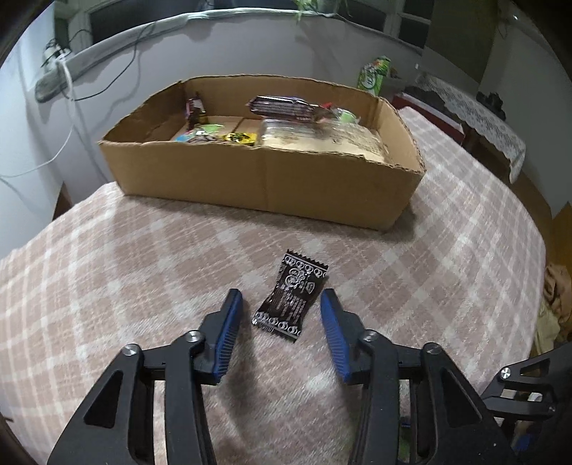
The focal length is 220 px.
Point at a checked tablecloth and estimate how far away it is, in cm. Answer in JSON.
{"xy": [107, 272], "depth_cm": 13.0}
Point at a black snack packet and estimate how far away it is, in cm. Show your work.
Pixel: (291, 297)
Endpoints: (273, 333), (309, 257)
Size in the image = √((309 − 273)² + (333 − 257)²) = 84 px
Physical size ≈ 5.1 cm
Distance from the camera = focal length × physical size ÷ size in the image = 220 × 5.1 ÷ 84 = 13.4 cm
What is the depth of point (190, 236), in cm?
15.4
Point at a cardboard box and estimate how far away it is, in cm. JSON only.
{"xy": [265, 179], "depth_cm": 13.6}
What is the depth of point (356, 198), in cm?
13.9
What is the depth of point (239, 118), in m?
0.251
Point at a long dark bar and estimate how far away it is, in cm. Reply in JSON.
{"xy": [282, 106], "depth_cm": 16.4}
